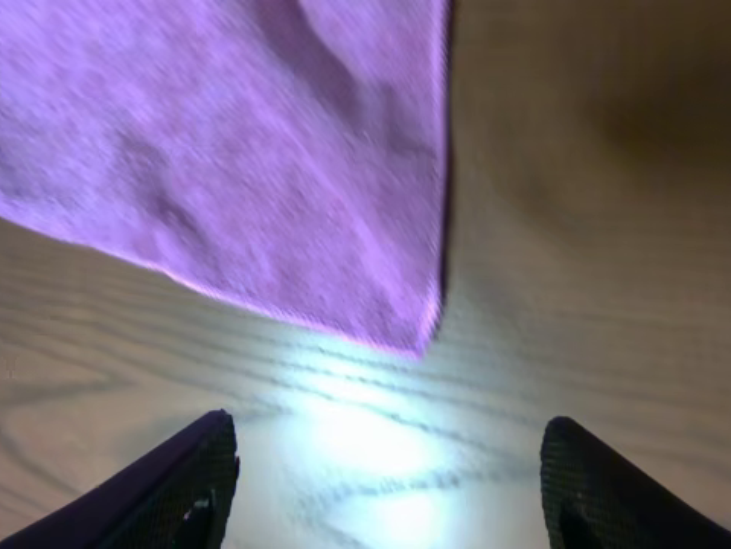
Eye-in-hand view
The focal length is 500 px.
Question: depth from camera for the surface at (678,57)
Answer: The surface at (678,57) sits about 0.153m away.

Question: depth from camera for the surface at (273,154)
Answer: The surface at (273,154) sits about 0.202m away.

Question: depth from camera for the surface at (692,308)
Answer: The surface at (692,308) sits about 0.162m away.

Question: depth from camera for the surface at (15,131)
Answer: The surface at (15,131) sits about 0.239m away.

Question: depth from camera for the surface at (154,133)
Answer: The surface at (154,133) sits about 0.217m away.

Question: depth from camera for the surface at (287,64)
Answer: The surface at (287,64) sits about 0.194m away.

